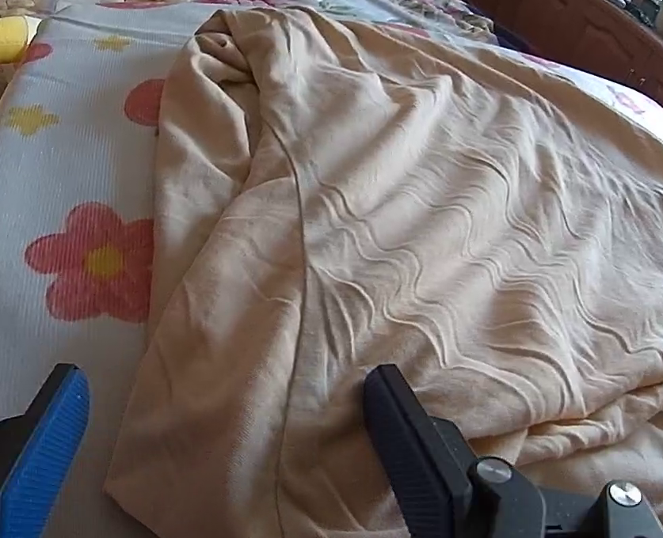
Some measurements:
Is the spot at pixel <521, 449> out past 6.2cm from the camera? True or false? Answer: True.
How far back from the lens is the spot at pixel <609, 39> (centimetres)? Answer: 133.1cm.
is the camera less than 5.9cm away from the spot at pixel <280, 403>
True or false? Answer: False.
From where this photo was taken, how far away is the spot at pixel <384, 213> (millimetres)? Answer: 171mm.
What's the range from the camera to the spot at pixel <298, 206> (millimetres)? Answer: 160mm.
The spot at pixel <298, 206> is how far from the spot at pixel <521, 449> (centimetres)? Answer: 10.4cm.
